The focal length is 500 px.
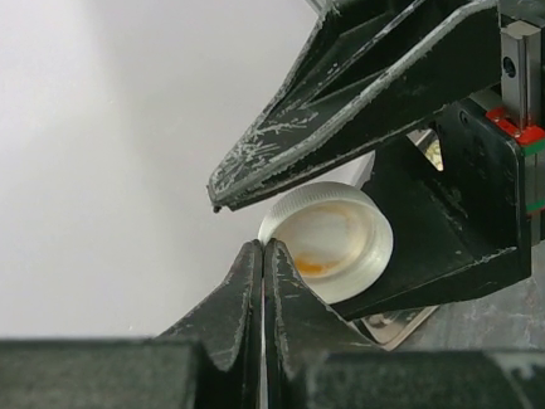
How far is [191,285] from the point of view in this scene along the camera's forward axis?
0.73 meters

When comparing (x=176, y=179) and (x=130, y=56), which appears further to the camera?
(x=176, y=179)

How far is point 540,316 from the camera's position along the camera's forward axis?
50.4cm

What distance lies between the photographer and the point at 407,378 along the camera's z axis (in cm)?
3.3

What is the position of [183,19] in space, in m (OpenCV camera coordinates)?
(-0.127, -0.263, 0.694)

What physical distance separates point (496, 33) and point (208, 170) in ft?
2.07

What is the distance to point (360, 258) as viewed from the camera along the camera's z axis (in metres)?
0.16

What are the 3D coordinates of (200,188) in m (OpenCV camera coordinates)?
(-0.105, -0.024, 0.726)

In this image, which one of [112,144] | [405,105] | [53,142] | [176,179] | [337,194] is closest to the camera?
[405,105]

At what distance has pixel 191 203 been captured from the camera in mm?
719

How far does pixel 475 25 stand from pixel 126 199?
0.60 metres

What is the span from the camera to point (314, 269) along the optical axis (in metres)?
0.16

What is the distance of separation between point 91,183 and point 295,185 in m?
0.56

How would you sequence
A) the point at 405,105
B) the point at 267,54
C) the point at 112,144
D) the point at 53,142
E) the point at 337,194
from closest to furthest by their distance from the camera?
the point at 405,105 → the point at 337,194 → the point at 53,142 → the point at 112,144 → the point at 267,54

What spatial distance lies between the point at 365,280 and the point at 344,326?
0.247ft

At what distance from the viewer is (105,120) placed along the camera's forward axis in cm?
64.4

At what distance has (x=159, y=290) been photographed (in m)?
0.70

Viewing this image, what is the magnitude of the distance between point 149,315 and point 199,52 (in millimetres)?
382

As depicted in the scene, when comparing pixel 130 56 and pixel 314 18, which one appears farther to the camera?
pixel 314 18

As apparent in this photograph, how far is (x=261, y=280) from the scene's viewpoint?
0.389ft

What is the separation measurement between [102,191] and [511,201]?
1.896ft

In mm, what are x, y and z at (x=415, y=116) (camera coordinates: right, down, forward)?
(37, -23, 127)

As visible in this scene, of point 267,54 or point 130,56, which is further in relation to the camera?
point 267,54
